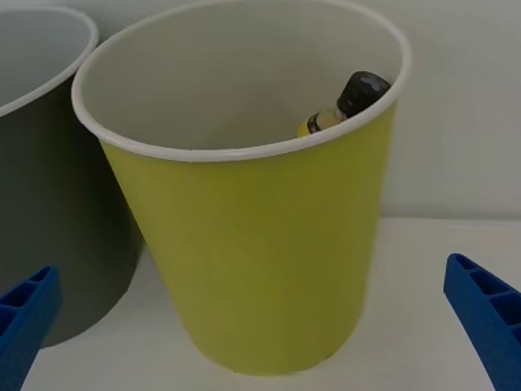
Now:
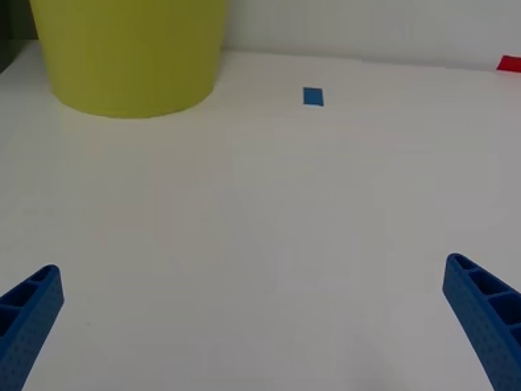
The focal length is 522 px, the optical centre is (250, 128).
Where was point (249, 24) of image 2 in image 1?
[395, 188]
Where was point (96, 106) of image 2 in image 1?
[238, 367]
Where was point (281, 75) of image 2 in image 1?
[441, 265]
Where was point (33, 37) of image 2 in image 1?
hidden
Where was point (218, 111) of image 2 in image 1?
[376, 354]
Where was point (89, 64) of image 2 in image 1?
[227, 338]
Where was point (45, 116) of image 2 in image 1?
[183, 378]
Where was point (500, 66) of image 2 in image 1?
out of view
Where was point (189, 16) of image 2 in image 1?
[340, 284]
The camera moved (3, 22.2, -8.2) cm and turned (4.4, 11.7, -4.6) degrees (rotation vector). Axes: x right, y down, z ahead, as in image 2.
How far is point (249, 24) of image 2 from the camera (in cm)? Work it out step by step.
Same point in image 1: (395, 188)
Lens distortion: small
With the camera's turn undone = (395, 188) rotated by (-4.4, -11.7, 4.6) degrees = (279, 233)
Shift in y = 233 - 24 = 209 px
Pixels from centre = 233 - 128 = 105 px
Depth = (focal length * move down - pixels from centre * move ahead) / shift = (522 * 22.2 - 105 * (-8.2)) / 209 = (11588.4 - (-861)) / 209 = 12449.4 / 209 = 59.6 cm
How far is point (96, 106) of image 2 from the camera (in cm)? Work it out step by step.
Same point in image 1: (238, 367)
Lens distortion: small
With the camera's turn undone = (238, 367) rotated by (-4.4, -11.7, 4.6) degrees = (104, 419)
Shift in y = 419 - 106 = 313 px
Pixels from centre = 419 - 128 = 291 px
Depth = (focal length * move down - pixels from centre * move ahead) / shift = (522 * 22.2 - 291 * (-8.2)) / 313 = (11588.4 - (-2386.2)) / 313 = 13974.6 / 313 = 44.6 cm
